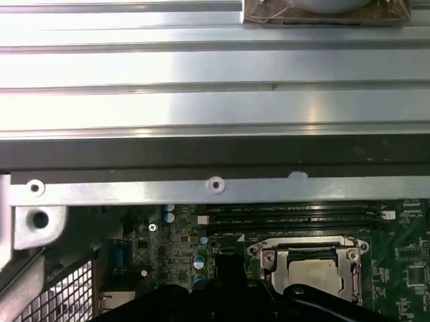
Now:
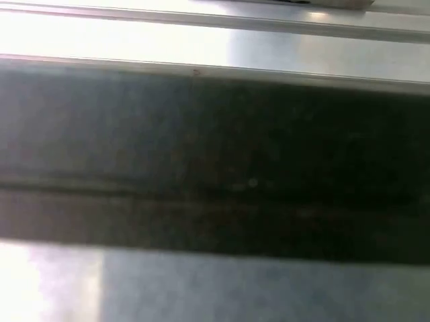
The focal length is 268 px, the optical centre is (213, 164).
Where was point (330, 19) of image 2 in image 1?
[376, 36]
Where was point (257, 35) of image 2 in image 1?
[317, 54]
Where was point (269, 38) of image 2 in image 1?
[327, 56]
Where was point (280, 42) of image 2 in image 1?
[336, 58]
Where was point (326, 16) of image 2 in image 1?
[372, 34]
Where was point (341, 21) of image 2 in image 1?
[384, 36]
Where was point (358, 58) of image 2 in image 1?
[400, 65]
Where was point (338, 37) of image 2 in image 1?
[382, 50]
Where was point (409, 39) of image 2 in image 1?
out of view
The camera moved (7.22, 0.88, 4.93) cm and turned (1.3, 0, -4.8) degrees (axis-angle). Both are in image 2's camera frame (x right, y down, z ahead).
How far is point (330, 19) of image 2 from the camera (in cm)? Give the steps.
Same point in image 1: (376, 36)
Lens distortion: small
Corrected for the turn = (376, 36) rotated by (-1.3, 0, 4.8) degrees = (384, 57)
Shift in x = 384 − 330 = 54 px
Pixels from centre = 384 − 213 = 171 px
Depth = (focal length × move right − pixels from centre × move ahead) / shift = (268 × 7.22 − 171 × 4.93) / 54 = (1934.96 − 843.03) / 54 = 1091.93 / 54 = 20.2 cm
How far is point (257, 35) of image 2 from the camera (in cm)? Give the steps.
Same point in image 1: (317, 54)
Lens distortion: small
Corrected for the turn = (317, 54) rotated by (-1.3, 0, 4.8) degrees = (325, 70)
Shift in x = 325 − 257 = 68 px
Pixels from centre = 325 − 213 = 112 px
Depth = (focal length × move right − pixels from centre × move ahead) / shift = (268 × 7.22 − 112 × 4.93) / 68 = (1934.96 − 552.16) / 68 = 1382.8 / 68 = 20.3 cm
